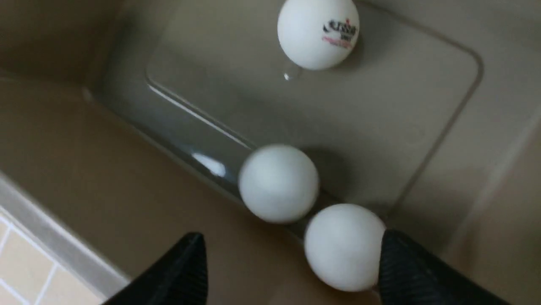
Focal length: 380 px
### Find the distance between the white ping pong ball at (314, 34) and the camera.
7 inches

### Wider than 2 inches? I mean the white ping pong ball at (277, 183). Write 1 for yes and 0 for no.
0

